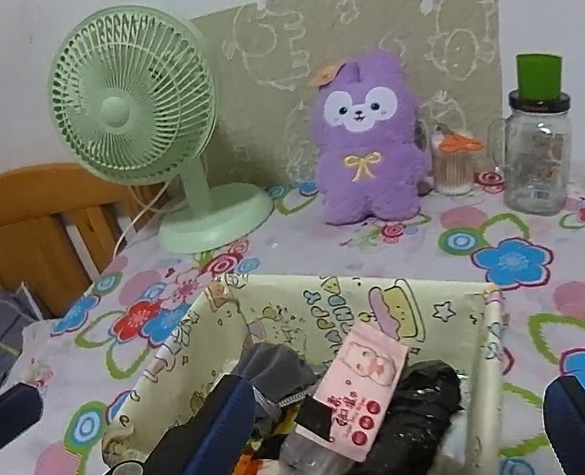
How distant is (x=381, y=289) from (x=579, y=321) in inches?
7.60

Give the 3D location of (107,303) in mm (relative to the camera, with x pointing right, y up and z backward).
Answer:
(-241, -79, -532)

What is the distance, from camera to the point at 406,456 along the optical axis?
20.0 centimetres

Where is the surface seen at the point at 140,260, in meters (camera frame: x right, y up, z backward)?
(-0.218, -0.030, -0.607)

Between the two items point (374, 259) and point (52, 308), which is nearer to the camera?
point (374, 259)

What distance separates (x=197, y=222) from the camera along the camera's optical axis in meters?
0.613

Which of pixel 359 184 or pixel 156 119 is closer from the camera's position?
pixel 156 119

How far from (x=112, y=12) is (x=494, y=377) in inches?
18.94

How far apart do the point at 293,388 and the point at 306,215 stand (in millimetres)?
372

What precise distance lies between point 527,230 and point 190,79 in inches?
16.13

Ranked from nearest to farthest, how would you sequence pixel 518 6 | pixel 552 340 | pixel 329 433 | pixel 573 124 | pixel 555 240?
pixel 329 433 → pixel 552 340 → pixel 555 240 → pixel 518 6 → pixel 573 124

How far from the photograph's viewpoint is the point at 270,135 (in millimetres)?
679

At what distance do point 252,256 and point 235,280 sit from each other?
22.5cm

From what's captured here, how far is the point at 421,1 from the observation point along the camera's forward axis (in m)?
0.516

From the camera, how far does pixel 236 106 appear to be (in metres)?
0.670

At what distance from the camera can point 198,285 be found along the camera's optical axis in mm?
515

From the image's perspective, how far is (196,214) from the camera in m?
0.625

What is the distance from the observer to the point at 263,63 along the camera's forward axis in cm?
62.3

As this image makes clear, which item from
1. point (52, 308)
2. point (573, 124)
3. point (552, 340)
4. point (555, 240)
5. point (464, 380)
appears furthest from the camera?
point (52, 308)

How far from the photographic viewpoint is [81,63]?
437 millimetres

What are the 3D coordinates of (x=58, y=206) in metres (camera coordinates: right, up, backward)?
(-0.496, 0.069, -0.836)

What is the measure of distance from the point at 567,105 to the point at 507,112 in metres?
0.156
